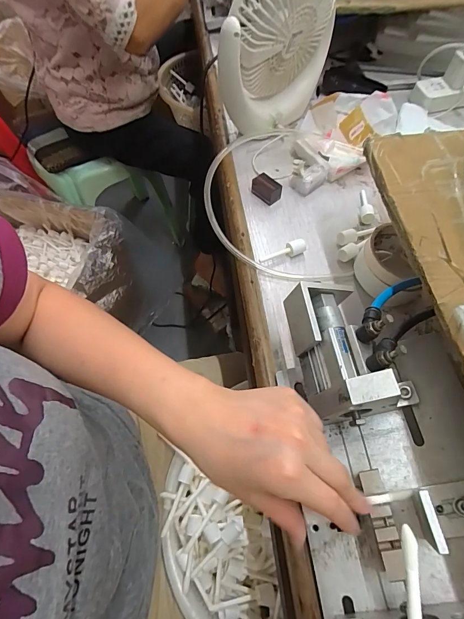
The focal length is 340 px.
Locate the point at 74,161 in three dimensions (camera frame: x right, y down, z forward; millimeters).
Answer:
(-417, -394, 951)

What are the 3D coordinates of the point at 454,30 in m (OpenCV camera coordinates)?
(0.424, -0.528, 0.636)

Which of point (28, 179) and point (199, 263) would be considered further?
point (199, 263)

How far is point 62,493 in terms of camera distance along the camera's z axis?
22.1 centimetres

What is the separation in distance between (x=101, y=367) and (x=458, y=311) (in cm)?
26.8

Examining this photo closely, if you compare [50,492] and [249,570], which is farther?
[249,570]

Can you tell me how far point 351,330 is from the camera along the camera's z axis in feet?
0.937

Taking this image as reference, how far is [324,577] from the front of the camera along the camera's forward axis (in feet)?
0.877

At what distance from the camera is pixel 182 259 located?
1353mm

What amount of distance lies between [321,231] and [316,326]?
8.28 inches

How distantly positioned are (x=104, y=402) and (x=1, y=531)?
275 mm

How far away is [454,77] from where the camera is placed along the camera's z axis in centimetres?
56.6

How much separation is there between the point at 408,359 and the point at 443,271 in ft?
0.305

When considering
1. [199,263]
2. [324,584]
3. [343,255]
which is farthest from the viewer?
[199,263]

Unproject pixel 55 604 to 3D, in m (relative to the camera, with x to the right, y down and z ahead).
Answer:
(-0.098, 0.165, 0.196)

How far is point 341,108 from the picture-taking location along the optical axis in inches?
20.80

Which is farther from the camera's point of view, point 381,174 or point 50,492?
point 381,174

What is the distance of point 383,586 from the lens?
9.94 inches

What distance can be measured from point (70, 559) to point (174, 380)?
0.400 ft

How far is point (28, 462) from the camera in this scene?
0.678 ft

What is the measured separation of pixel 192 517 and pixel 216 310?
2.553 ft

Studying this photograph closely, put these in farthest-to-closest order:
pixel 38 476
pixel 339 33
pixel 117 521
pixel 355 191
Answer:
pixel 339 33
pixel 355 191
pixel 117 521
pixel 38 476

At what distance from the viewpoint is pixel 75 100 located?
80.4 centimetres
